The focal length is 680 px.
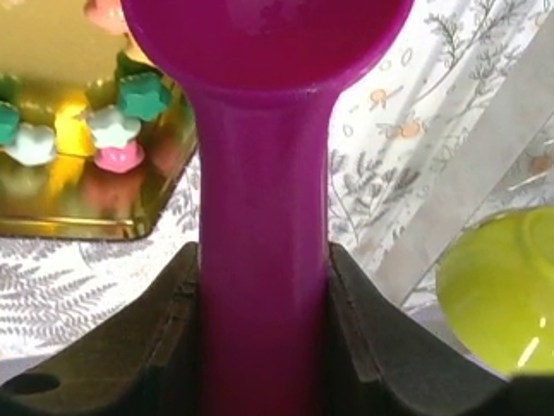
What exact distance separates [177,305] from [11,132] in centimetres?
21.8

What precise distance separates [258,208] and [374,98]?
260 millimetres

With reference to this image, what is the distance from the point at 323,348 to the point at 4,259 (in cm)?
34.7

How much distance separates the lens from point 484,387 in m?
0.072

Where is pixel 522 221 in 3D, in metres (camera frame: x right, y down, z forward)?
(0.136, 0.007, 0.377)

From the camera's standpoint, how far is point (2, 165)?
31.2cm

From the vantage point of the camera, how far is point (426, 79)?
347 millimetres

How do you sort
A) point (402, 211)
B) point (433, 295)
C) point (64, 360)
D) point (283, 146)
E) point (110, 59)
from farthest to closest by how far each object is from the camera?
point (433, 295) > point (402, 211) > point (110, 59) > point (283, 146) > point (64, 360)

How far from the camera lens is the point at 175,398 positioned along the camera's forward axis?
88mm

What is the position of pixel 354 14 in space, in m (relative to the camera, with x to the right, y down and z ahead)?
(0.011, -0.029, 0.098)

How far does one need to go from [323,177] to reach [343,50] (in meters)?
0.021

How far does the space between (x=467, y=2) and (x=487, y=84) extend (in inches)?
2.71

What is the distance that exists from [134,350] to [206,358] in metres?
0.027

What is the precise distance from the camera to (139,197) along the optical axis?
12.77 inches

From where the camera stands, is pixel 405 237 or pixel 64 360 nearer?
pixel 64 360

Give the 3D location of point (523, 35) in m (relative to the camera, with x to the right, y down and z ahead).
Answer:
(0.124, -0.087, 0.333)

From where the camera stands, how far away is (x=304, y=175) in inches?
4.13

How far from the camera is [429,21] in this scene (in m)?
0.312

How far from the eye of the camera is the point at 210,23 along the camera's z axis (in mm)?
98

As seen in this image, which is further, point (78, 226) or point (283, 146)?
point (78, 226)

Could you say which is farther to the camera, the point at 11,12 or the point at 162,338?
the point at 11,12

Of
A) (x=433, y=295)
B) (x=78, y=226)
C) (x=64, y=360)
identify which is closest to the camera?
(x=64, y=360)

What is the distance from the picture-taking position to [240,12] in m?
0.098
